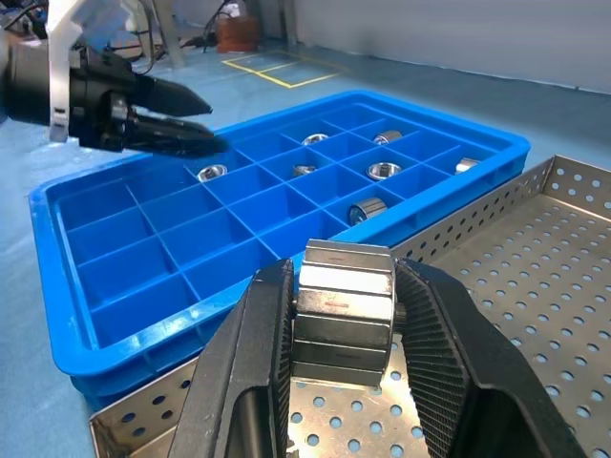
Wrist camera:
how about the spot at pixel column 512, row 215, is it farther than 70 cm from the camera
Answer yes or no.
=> No.
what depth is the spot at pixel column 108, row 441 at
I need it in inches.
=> 6.9 in.
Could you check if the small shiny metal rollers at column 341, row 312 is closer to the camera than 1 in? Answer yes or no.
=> No.
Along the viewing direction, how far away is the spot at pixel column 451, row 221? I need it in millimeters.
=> 276 mm.
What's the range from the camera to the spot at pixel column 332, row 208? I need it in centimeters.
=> 31.4 cm.
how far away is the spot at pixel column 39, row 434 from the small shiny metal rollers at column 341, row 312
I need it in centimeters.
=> 22.4 cm.
